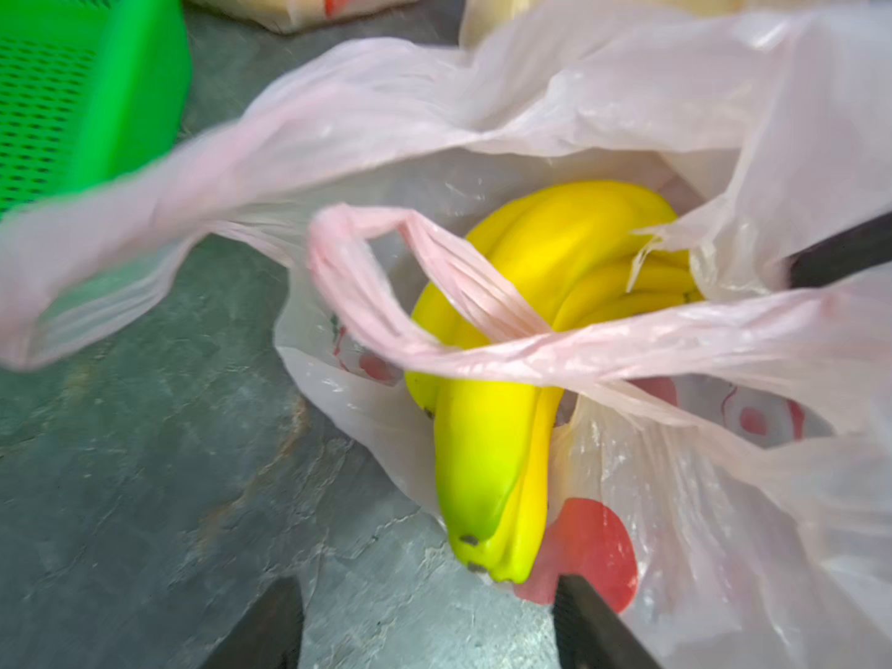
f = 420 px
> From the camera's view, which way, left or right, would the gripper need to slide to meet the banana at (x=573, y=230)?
right
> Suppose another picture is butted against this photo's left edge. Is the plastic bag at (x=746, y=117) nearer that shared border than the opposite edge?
no
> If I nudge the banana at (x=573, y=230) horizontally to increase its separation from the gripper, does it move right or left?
right
